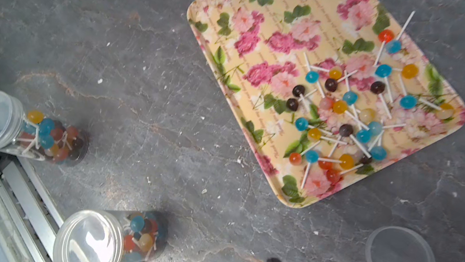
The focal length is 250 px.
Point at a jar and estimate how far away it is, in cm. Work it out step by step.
Position in the image: (15, 131)
Opposite edges: (21, 155), (32, 110)
Apparent span = √((32 - 21)² + (155 - 110)²) = 46 px
True span ≈ 5.0 cm
Depth = focal length × true span / apparent span = 250 × 5.0 / 46 = 27.2 cm
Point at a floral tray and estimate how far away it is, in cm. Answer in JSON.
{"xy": [296, 7], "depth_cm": 34.4}
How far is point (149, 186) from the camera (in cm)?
32.9
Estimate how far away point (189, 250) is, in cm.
29.9
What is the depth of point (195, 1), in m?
0.367
